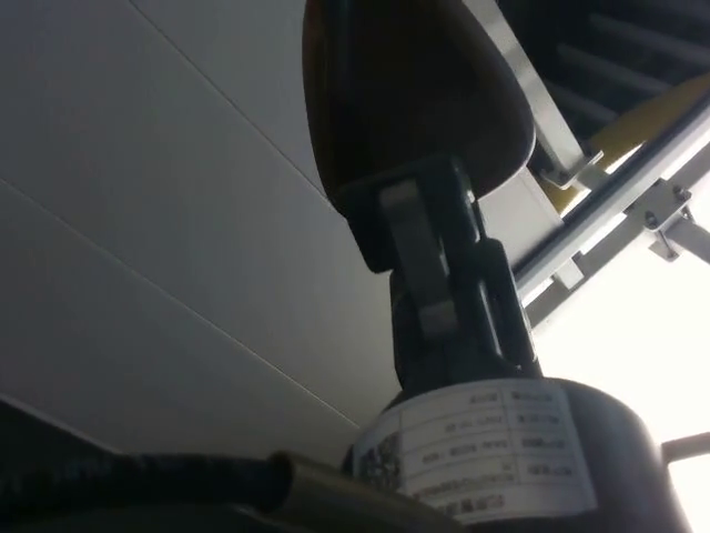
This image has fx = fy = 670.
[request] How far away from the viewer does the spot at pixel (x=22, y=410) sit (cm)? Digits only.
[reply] 129.1
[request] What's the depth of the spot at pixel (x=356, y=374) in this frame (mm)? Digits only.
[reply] 1627
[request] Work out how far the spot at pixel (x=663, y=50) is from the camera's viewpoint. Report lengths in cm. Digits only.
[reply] 217.8
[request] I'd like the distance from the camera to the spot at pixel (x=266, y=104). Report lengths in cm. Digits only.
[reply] 102.9
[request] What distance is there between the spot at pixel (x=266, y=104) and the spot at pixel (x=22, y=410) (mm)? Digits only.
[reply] 761
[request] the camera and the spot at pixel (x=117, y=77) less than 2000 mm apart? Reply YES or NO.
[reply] YES
